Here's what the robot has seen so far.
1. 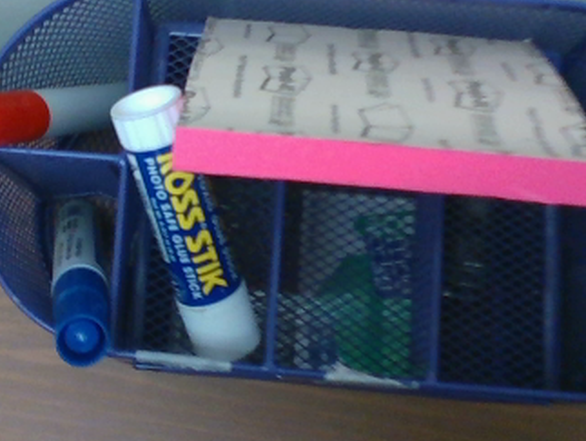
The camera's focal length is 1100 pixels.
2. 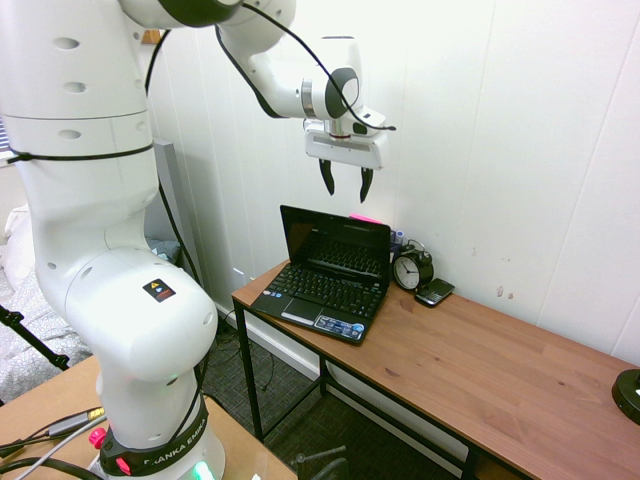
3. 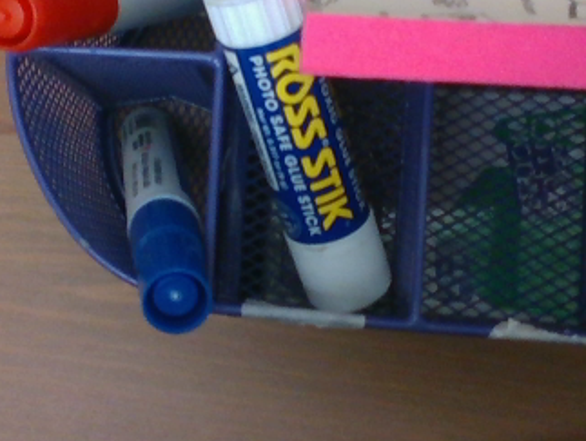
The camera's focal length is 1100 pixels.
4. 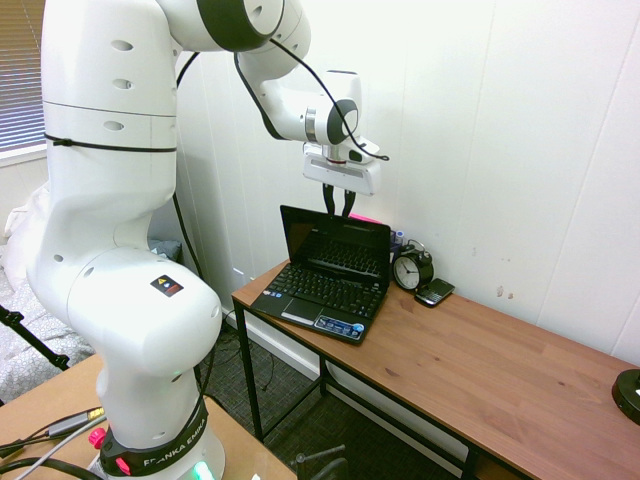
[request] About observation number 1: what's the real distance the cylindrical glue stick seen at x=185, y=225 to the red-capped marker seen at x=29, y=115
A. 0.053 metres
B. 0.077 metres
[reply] A
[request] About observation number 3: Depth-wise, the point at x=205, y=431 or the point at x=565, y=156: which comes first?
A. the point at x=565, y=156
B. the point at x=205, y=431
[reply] A
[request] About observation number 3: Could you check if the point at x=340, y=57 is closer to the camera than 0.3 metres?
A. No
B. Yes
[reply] B
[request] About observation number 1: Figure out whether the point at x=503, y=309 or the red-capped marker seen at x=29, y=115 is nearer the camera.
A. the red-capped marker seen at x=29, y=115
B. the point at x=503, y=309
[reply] A
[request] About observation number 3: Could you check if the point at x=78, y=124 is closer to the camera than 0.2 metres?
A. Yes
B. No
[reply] B
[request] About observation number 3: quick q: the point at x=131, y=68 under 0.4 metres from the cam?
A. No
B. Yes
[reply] B
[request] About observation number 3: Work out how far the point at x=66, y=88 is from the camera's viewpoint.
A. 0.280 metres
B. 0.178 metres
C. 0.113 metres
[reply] A
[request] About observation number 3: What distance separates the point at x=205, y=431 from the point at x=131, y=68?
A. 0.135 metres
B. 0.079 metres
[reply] A
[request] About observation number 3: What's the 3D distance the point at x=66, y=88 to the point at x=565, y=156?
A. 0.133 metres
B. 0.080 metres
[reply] A
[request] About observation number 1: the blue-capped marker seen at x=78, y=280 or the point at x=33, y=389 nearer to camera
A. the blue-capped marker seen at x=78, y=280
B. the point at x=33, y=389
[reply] A
